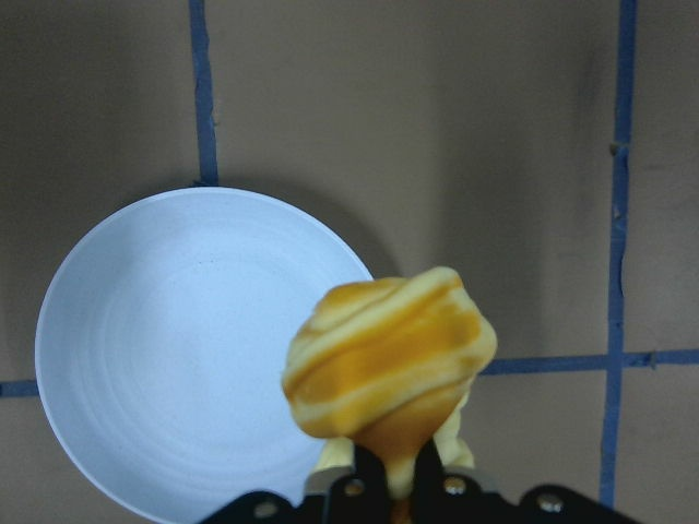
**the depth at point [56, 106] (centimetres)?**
The camera is 28.2 cm from point [56, 106].

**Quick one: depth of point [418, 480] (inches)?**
Roughly 4.8 in.

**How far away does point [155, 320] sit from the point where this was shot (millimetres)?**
300 mm, roughly.

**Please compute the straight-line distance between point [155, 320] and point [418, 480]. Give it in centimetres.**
Roughly 22.2 cm in a straight line.

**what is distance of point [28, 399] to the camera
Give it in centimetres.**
Somewhere near 30.7 cm.

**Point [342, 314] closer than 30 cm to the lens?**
yes

